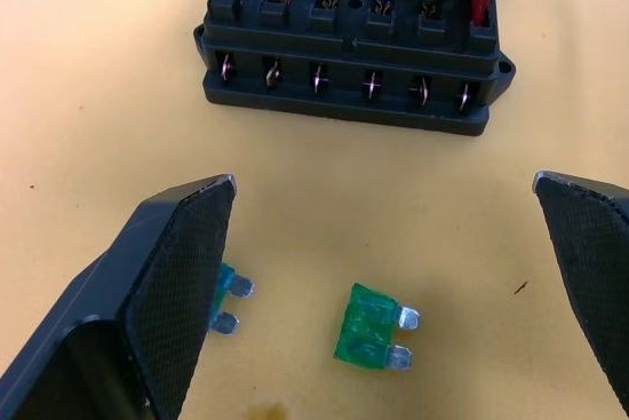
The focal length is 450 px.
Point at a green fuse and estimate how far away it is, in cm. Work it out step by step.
Position in the image: (371, 330)
Opposite edges: (370, 369), (389, 296)
Span in pixels = sqrt((389 - 370)**2 + (369 - 296)**2) = 75 px
Actual span ~ 1.7 cm
Depth = focal length * actual span / span in pixels = 450 * 1.7 / 75 = 10.2 cm
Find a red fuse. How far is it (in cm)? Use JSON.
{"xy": [482, 5], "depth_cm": 13.2}
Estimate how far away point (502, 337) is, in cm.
11.0
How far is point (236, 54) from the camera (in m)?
0.142
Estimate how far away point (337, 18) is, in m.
0.139
